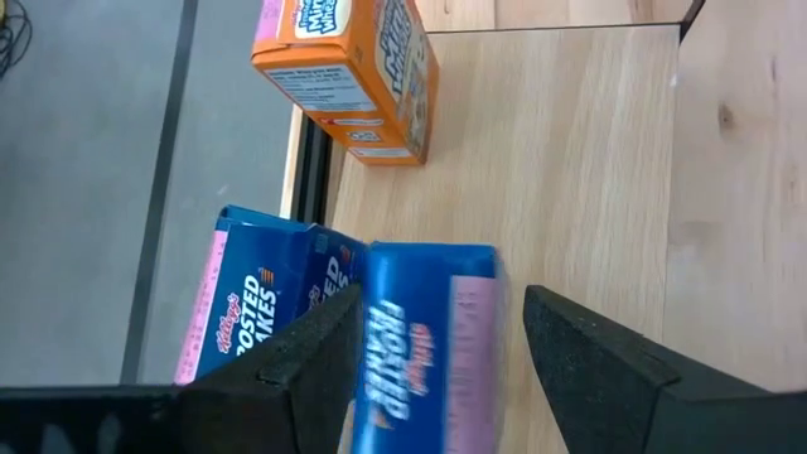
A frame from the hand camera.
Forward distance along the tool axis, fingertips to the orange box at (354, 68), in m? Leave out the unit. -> 0.071
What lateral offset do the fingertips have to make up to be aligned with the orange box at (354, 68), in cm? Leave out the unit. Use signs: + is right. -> -3.0
